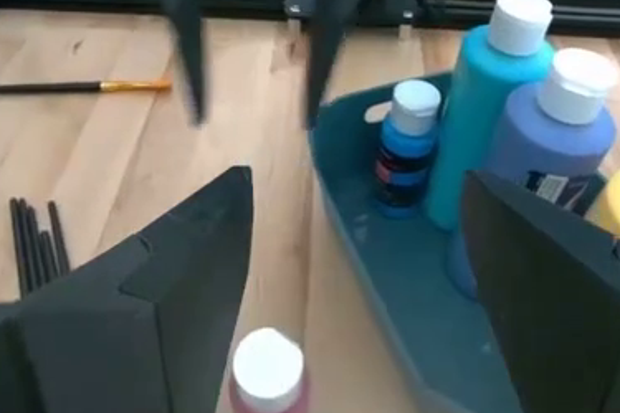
Input: A horizontal scan of the image sees the small blue bottle near 409,124 before the teal bottle near 505,52. At which edge, left or right, does the scan finish?
Output: right
Input: Which piece, left or right, would the periwinkle bottle near 556,129 land in if the picture were sliced top to bottom at a point between the small blue bottle near 409,124 and the periwinkle bottle near 556,129?
Output: right
Input: Trimming the picture strip by strip from its top, does the periwinkle bottle near 556,129 survive longer than the teal bottle near 505,52?
Output: yes
